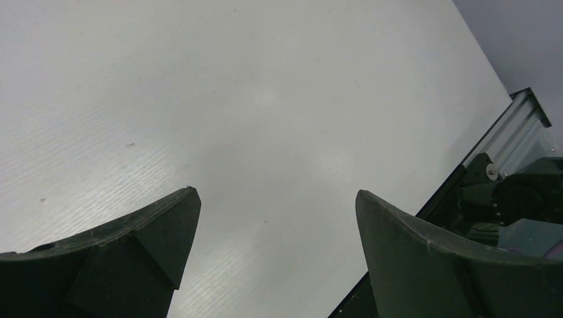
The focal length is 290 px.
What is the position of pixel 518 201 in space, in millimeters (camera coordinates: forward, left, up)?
(378, -309, -51)

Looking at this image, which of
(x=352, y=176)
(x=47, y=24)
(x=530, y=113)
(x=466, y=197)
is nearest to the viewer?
(x=47, y=24)

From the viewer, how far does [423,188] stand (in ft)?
1.460

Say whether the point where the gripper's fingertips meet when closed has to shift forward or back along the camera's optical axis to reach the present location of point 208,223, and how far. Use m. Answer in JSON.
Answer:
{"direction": "forward", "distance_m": 0.171}

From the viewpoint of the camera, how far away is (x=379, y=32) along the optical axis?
1.490ft

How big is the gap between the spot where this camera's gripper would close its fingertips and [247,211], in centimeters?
19.7

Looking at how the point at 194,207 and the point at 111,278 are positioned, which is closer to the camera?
the point at 111,278

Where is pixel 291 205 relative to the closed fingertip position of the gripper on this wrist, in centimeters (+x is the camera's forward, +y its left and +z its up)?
(21.0, -1.2, -3.7)

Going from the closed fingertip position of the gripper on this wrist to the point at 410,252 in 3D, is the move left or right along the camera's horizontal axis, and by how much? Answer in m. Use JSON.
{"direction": "right", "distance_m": 0.041}

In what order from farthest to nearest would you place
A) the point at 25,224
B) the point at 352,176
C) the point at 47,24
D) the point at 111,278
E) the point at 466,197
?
the point at 466,197, the point at 352,176, the point at 47,24, the point at 25,224, the point at 111,278

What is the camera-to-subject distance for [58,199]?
0.892 feet

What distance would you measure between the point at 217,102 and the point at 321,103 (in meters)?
0.142

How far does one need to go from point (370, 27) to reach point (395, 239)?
1.433 ft

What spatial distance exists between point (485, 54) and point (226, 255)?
2.136 feet

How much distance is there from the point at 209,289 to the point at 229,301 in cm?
2.7

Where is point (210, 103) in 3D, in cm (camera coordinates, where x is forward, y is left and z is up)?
(33.9, 8.8, 7.0)

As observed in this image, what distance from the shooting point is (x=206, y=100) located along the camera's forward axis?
338mm

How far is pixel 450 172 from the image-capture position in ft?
1.544

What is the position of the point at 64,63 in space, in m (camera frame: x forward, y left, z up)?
(0.288, 0.224, 0.100)

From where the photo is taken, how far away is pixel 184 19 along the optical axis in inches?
13.41

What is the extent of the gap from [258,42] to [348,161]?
0.655ft

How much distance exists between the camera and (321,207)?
375 millimetres

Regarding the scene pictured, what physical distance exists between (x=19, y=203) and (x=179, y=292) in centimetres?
16.9

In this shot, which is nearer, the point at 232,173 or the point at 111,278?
the point at 111,278

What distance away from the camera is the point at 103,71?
301 mm

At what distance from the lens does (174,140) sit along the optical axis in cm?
31.9

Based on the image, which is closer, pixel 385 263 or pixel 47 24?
pixel 385 263
